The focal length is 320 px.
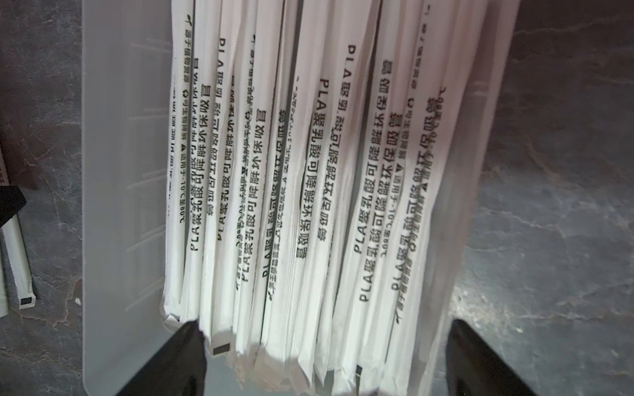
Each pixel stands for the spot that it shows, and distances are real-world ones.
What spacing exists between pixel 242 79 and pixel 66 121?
0.156 metres

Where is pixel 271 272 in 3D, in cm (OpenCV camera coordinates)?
(-2.6, 3.9, 19.5)

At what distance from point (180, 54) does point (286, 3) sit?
68 mm

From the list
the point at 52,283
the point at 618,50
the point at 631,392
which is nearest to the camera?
the point at 618,50

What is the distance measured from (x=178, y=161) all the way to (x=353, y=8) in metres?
0.128

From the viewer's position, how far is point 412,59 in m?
0.141

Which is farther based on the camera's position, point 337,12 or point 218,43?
point 218,43

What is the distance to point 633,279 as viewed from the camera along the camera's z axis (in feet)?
0.472

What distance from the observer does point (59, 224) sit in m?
0.259

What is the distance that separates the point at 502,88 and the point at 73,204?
0.293 m

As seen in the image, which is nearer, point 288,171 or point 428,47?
point 428,47

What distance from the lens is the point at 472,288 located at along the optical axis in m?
0.168

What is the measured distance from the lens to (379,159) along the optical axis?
155 mm

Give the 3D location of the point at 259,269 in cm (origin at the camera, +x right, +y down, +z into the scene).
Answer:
(-3.4, 3.8, 19.7)

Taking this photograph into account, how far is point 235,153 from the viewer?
7.15 inches

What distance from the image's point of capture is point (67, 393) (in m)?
0.301

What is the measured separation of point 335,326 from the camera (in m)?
0.188

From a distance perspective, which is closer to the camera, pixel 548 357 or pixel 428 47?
pixel 428 47

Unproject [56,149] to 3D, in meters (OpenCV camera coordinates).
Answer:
(-0.195, -0.035, 0.242)

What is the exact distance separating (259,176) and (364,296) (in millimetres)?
80

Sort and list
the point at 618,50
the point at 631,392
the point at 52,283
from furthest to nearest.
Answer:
the point at 52,283
the point at 631,392
the point at 618,50

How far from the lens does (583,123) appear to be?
135mm
